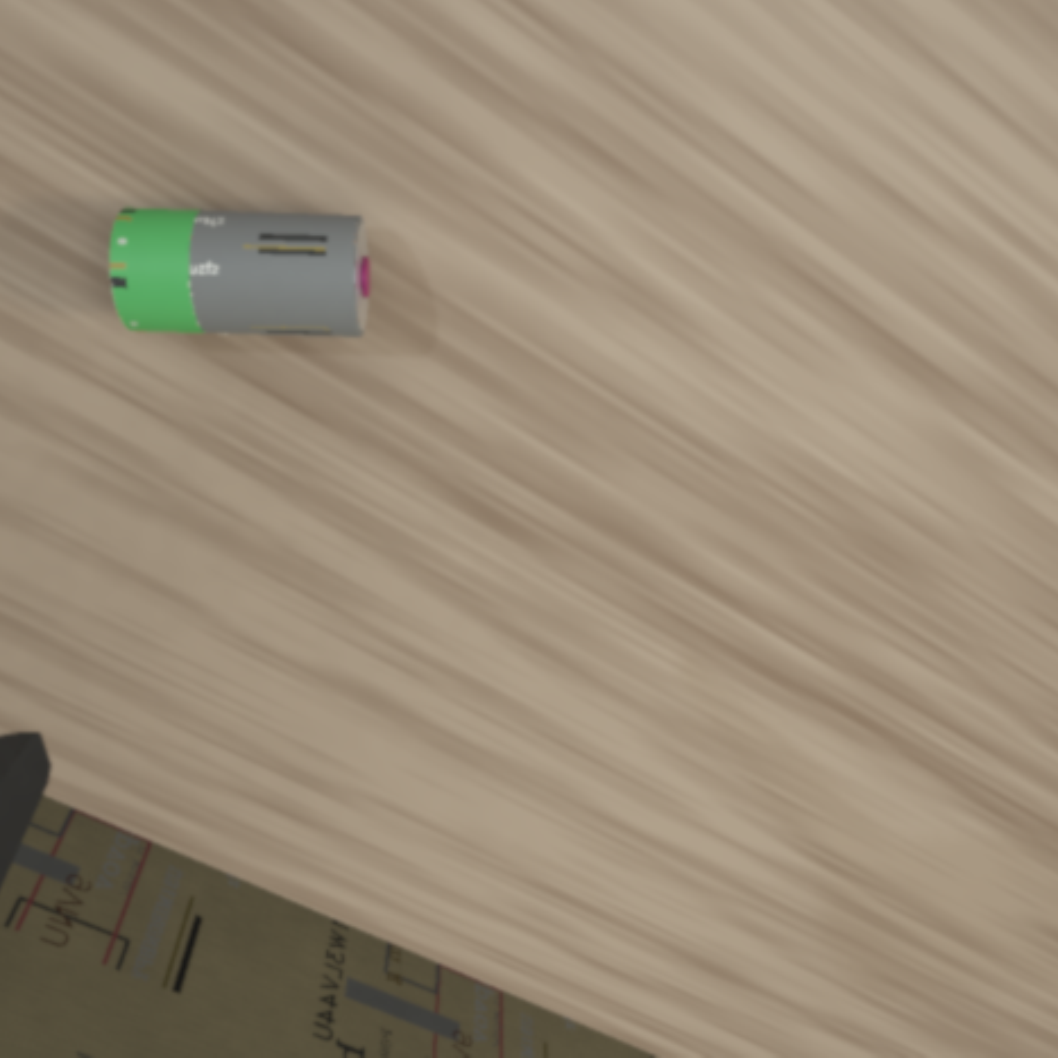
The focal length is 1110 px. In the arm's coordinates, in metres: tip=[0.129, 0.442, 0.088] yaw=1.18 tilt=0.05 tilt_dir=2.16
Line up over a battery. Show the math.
Battery: at (241, 272)
Where the gripper would land: (528, 287)
Gap right in the picture: about -0.058 m
Gap up in the picture: about 0.013 m
Picture right, in the arm's axes = (cos(yaw), sin(yaw)) = (cos(1.18), sin(1.18)) = (0.381, 0.925)
Picture up, in the arm's axes = (-sin(yaw), cos(yaw)) = (-0.925, 0.381)
Move = gap right * picture right + gap up * picture up = -0.058 * (0.381, 0.925) + 0.013 * (-0.925, 0.381) = (-0.034, -0.049) m
New position = tip + move = (0.129, 0.442) + (-0.034, -0.049) = (0.095, 0.393) m
Length of the move = sqrt((-0.034)^2 + (-0.049)^2) = 0.060 m
Lined up already (within 0.02 m)? 0.060 >= 0.02, so no
